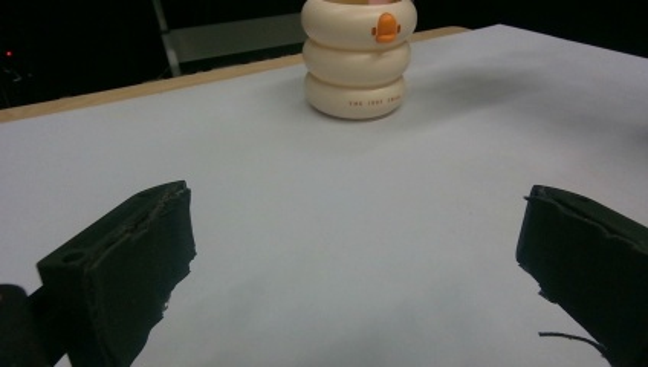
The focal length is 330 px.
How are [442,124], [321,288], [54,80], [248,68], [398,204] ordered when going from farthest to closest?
[54,80]
[248,68]
[442,124]
[398,204]
[321,288]

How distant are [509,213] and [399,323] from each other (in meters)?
0.12

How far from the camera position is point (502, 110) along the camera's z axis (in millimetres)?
336

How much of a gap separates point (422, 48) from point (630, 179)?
0.33 meters

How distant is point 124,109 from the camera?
0.34 meters

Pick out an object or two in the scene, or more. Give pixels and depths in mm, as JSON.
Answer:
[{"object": "cup", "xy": [359, 58], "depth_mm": 277}]

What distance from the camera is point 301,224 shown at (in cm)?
21.0

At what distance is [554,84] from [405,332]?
38.5cm

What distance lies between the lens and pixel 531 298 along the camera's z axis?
0.17 metres

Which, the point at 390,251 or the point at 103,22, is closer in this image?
the point at 390,251

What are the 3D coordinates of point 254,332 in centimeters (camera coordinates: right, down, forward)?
(-3.2, 7.0, 15.4)

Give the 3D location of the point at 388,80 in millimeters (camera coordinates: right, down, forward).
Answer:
(59, -92, 295)

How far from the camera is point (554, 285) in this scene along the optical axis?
0.253 ft

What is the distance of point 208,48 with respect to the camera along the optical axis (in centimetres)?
163.1

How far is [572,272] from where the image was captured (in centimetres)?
7.3

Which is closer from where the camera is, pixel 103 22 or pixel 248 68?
pixel 248 68

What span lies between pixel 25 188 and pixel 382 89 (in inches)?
11.39

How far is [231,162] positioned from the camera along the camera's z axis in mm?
262
